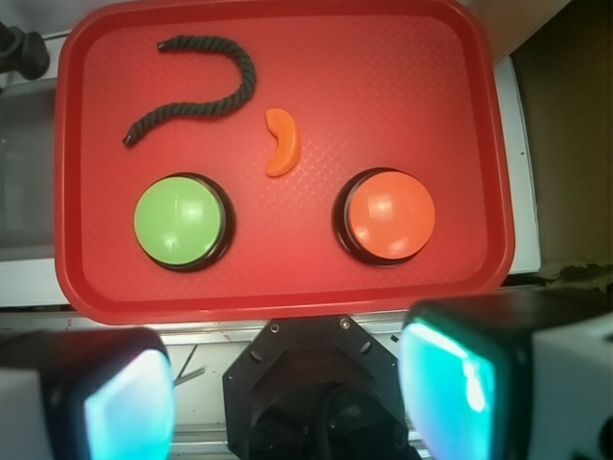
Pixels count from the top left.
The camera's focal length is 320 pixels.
What distance is the surface at <22, 18> from the camera at, in inches? Answer: Approx. 10.5 inches
which of the surface at <305, 364> and the surface at <42, 24> does the camera see from farther away Answer: The surface at <42, 24>
camera to the surface at <273, 40> distance pls
Use inches. Answer: Approx. 11.7 inches
Estimate the true distance between the surface at <22, 18> and the surface at <190, 143>. Use inches. Answer: Approx. 8.8 inches
Tell me how far into the scene the surface at <167, 224> sits, measured from the camera. Use inches. Answer: Approx. 9.6 inches
distance the surface at <42, 24> and the surface at <305, 364>
Use inches. Answer: Approx. 16.1 inches
depth from camera for the surface at <190, 143>
Use inches. Answer: Approx. 11.1 inches
I need to know if the surface at <29, 192> is closer than 20 inches to the camera. Answer: Yes
